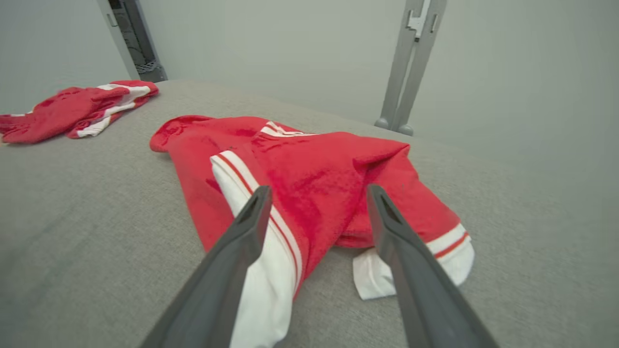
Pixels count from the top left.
Q1. Judge whether the garment at x=314, y=164 lies more than 10 cm away from the camera.
A1. yes

Q2. Which is closer to where the photo was taken from, the point at x=561, y=130 or the point at x=295, y=251? Tell me briefly.
A2. It looks like the point at x=295, y=251 is nearer.

Q3. Say the depth of the point at x=63, y=54. Roughly is fine. Tell me briefly.
A3. Its depth is about 61 cm.

Q4. Between the point at x=127, y=172 and the point at x=248, y=85, how much farther out is the latter? Roughly is fine. Tell me briefly.
A4. 55 cm, approximately.

